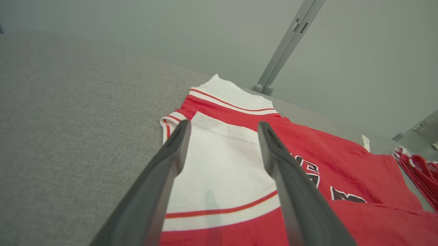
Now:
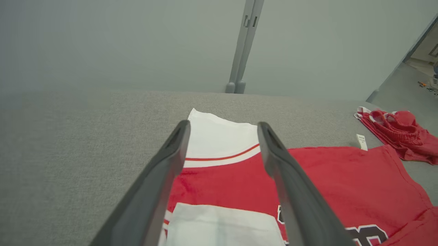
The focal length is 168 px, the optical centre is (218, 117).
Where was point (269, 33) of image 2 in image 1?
[315, 44]
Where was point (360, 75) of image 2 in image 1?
[391, 114]
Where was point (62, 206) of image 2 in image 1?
[61, 168]
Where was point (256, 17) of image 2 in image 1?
[306, 23]
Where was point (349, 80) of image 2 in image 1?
[379, 115]
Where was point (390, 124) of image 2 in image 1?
[432, 174]
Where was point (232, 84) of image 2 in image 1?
[260, 86]
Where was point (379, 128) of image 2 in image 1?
[419, 175]
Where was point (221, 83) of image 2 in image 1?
[249, 83]
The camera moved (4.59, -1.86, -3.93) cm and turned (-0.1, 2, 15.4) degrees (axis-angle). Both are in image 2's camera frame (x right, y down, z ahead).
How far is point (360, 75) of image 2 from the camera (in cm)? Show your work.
In image 1: (391, 114)
Lens distortion: too large to triangulate
Estimated depth ~ 88.0 cm
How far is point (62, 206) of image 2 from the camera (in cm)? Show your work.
In image 1: (61, 168)
Lens distortion: too large to triangulate
Estimated depth ~ 16.7 cm
